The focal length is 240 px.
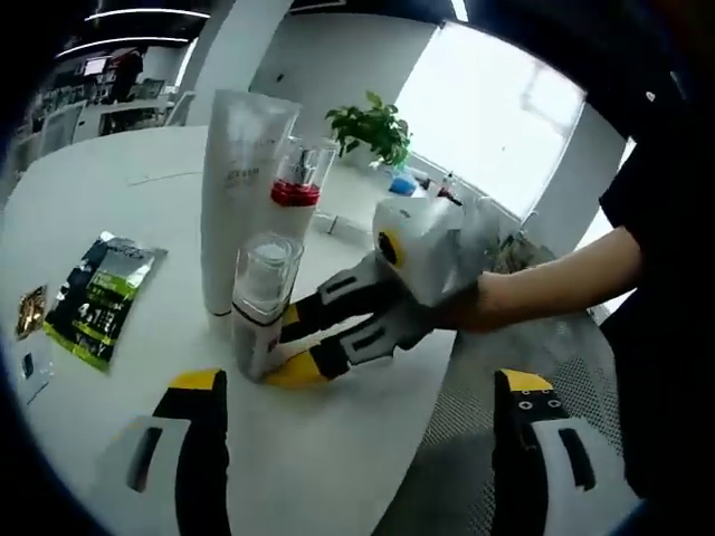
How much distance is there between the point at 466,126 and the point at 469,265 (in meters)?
2.46

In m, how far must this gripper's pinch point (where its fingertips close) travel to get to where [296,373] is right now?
0.06

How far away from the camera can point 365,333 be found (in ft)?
0.54

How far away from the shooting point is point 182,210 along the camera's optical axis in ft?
0.90

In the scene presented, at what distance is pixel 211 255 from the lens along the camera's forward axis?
0.414ft

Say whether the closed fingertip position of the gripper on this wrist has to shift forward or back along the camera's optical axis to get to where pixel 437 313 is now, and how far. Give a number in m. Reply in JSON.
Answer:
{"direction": "forward", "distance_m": 0.039}

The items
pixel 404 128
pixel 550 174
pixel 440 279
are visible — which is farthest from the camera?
pixel 550 174

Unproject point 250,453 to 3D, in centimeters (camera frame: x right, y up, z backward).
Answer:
(-7.6, -12.8, -11.1)

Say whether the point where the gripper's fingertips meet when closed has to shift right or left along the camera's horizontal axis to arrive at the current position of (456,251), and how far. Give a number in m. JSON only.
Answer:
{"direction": "right", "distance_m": 0.057}

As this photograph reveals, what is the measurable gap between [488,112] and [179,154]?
98.69 inches

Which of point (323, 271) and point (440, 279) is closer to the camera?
point (440, 279)

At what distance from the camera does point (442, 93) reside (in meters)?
1.85

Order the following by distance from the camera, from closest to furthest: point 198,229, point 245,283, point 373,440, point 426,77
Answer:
point 245,283 < point 373,440 < point 198,229 < point 426,77

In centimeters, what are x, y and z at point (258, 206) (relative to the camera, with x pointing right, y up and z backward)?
(-6.5, 3.9, -13.5)

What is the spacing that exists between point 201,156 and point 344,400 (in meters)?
0.62

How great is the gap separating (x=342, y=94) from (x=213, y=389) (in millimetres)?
3006

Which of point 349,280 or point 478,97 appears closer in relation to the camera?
point 349,280

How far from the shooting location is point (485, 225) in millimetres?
116

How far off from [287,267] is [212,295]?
0.08m

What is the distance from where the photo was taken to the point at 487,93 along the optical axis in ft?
5.37

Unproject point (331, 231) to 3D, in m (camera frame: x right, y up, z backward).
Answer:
(-0.051, 0.060, -0.389)

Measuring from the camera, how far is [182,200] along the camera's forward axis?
291 millimetres

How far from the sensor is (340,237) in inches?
15.59

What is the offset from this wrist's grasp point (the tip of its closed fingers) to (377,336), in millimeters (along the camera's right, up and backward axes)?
(13, 2, -37)

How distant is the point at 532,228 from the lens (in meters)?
1.88

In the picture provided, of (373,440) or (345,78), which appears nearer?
(373,440)

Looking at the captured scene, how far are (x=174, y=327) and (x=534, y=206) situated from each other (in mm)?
2564
